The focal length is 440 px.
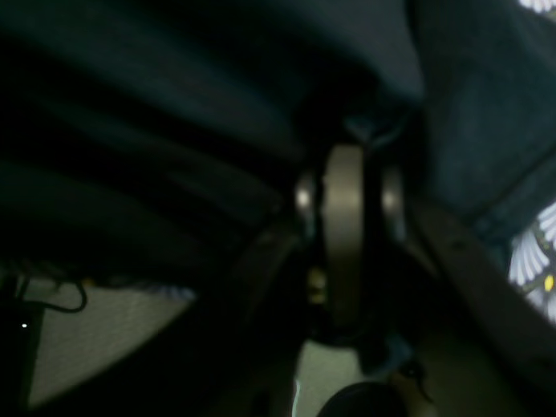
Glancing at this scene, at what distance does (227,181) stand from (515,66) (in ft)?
0.294

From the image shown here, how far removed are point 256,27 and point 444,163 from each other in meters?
0.061

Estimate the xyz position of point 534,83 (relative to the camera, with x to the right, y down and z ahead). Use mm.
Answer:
(76, -37, 119)

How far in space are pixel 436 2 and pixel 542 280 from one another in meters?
0.116

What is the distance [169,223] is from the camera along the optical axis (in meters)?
0.132

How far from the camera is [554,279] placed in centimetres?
16.3

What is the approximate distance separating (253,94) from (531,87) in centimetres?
8.1

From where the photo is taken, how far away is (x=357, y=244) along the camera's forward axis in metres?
0.094

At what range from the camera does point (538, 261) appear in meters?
0.161

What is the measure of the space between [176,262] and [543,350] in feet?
0.327

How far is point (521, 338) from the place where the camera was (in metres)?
0.055

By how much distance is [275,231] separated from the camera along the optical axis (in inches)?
3.53

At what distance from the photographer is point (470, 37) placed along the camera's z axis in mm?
119

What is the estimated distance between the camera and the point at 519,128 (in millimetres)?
118

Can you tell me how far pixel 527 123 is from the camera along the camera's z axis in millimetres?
119

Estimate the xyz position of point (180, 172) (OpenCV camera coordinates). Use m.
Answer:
(-0.025, -0.010, 0.126)

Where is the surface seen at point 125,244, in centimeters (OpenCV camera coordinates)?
(-4.0, 1.0, 13.0)

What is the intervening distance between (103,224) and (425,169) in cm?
8.8
